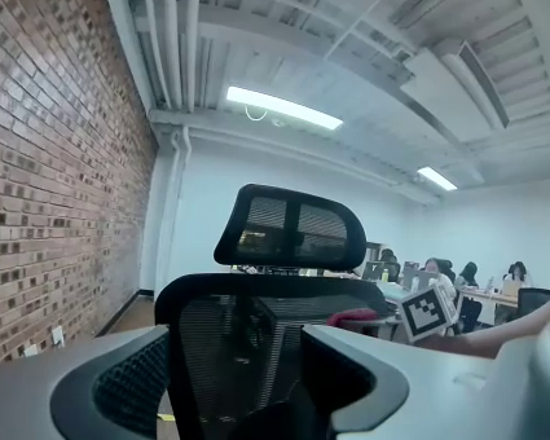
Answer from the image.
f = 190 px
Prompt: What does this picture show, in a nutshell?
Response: It shows a wide-angle view of a black mesh chair in a room with a brick wall, with people sitting at tables farther back.

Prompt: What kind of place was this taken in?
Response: An indoor office or workspace

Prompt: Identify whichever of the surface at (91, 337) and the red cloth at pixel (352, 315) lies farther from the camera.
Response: surface at (91, 337)

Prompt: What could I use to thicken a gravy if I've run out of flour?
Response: Cornstarch mixed with cold water

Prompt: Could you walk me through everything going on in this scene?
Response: A black mesh office chair with a headrest stands in the foreground, seen between dark gripper jaws, with a brick wall to the left. On the right, an arm reaches in near a black-and-white square marker, and several people sit at tables in the background. Bright light fixtures hang from a pale ceiling with exposed pipes and beams.

